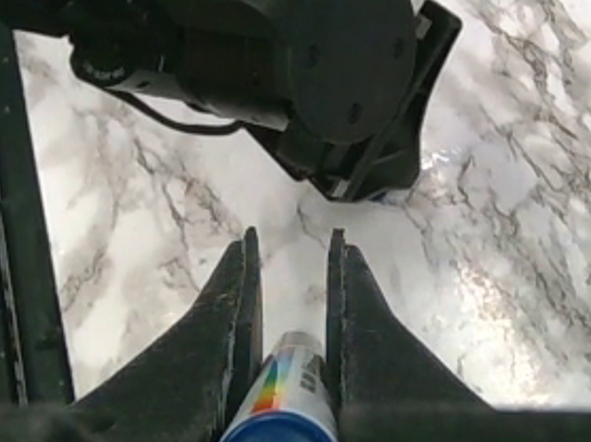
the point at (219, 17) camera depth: 23.2 centimetres.
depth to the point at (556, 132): 45.3 centimetres.
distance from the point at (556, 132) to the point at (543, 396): 14.6 centimetres.
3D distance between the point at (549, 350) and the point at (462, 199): 9.3 centimetres.
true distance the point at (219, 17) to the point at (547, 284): 25.6 centimetres.
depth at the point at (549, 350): 40.6 centimetres.
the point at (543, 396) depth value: 39.8 centimetres.
